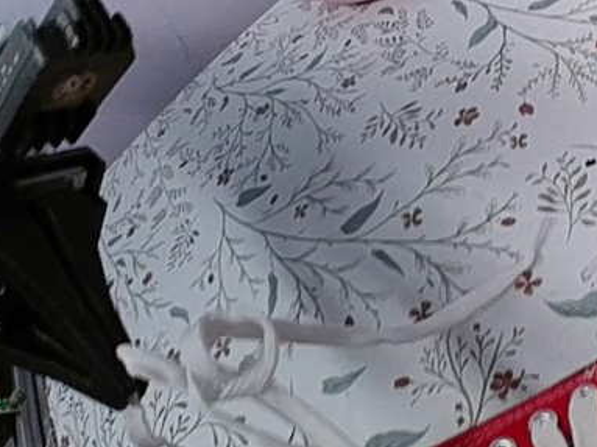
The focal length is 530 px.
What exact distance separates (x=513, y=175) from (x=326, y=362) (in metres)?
0.142

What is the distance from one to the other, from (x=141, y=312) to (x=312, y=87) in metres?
0.231

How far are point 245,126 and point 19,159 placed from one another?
0.288 meters

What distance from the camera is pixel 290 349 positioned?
0.290m

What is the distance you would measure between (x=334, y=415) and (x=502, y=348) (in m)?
0.088

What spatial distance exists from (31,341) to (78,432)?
218 mm

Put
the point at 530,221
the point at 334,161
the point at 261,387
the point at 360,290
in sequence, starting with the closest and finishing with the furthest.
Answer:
1. the point at 261,387
2. the point at 530,221
3. the point at 360,290
4. the point at 334,161

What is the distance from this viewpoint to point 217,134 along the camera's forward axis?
0.494 meters

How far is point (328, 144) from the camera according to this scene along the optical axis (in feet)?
1.250

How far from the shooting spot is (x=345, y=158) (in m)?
0.359

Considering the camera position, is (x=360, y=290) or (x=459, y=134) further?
(x=459, y=134)

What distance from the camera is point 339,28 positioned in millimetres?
486

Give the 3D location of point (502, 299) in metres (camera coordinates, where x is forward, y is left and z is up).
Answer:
(0.231, -0.094, -0.035)

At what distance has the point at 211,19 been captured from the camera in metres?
0.675

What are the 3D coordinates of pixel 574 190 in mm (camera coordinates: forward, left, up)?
(241, -137, 18)

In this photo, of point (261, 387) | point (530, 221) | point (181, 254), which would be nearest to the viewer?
point (261, 387)

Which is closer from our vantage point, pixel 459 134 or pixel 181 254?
pixel 459 134

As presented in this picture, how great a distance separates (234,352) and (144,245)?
19.6 centimetres

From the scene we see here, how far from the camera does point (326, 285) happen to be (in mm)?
302

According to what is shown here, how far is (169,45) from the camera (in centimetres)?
66.4

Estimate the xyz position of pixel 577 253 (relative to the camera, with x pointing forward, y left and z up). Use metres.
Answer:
(0.221, -0.128, -0.013)

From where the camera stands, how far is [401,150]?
332 millimetres

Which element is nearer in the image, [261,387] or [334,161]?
[261,387]
